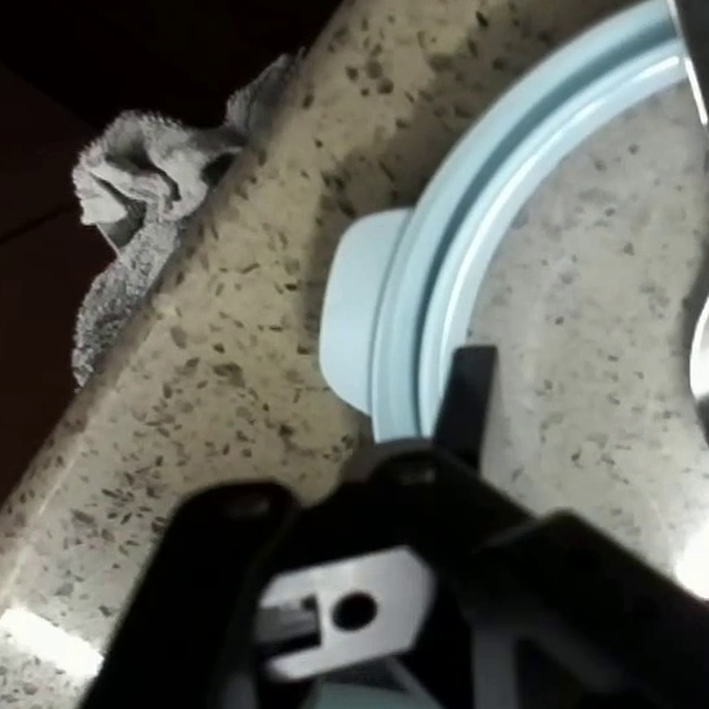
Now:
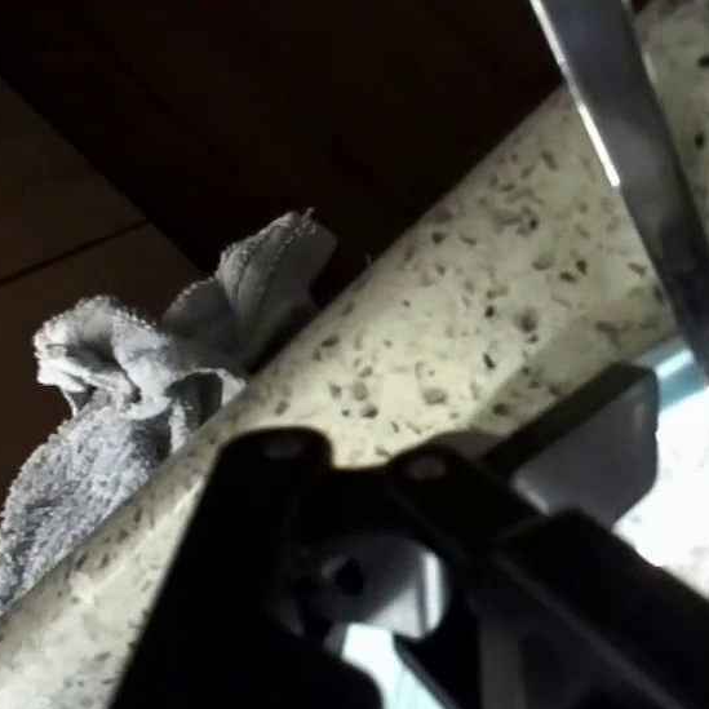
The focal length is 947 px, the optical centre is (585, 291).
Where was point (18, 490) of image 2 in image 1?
[85, 314]
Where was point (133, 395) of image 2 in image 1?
[173, 194]
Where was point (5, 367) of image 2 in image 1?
[41, 304]
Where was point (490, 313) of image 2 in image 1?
out of view
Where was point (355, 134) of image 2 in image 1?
hidden
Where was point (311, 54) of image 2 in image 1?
out of view
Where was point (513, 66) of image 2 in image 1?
out of view
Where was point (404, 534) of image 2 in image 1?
on the gripper
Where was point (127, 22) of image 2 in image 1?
out of view
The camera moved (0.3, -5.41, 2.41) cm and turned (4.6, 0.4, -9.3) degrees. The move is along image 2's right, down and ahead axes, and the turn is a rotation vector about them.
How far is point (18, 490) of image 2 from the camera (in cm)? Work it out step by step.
Match in image 1: (85, 314)
Lens distortion: small
With the camera's turn undone = (85, 314) rotated by (-4.6, -0.4, 9.3) degrees = (72, 308)
Parallax in y = 308 - 490 = -182 px
Pixels from centre = 308 - 291 = 17 px
Depth = (focal length * move down - pixels from centre * move ahead) / parallax = (947 * (-5.41) - 17 * 2.41) / (-182) = (-5123.27 - 40.97) / (-182) = -5164.24 / (-182) = 28.4 cm
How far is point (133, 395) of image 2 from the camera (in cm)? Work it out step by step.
Match in image 1: (173, 194)
Lens distortion: small
With the camera's turn undone = (173, 194) rotated by (-4.6, -0.4, 9.3) degrees = (183, 204)
Parallax in y = 204 - 395 = -191 px
Pixels from centre = 204 - 291 = -87 px
Depth = (focal length * move down - pixels from centre * move ahead) / parallax = (947 * (-5.41) - (-87) * 2.41) / (-191) = (-5123.27 - (-209.67)) / (-191) = -4913.6 / (-191) = 25.7 cm
